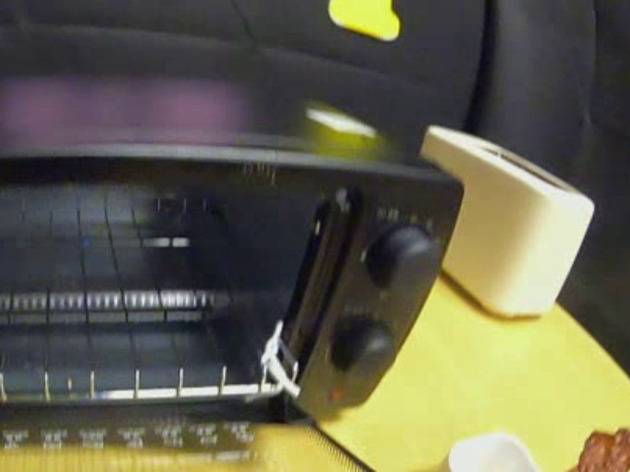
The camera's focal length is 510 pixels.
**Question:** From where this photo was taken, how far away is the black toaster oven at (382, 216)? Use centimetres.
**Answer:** Around 25.1 cm.

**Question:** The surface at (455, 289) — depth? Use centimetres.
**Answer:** Around 57.5 cm.

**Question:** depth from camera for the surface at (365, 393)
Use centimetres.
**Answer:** Around 31.1 cm.

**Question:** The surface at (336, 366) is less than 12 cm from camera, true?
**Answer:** No.

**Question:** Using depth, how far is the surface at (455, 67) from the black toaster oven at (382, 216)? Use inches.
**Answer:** Around 33.1 in.

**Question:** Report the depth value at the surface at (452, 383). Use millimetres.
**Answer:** Around 409 mm.

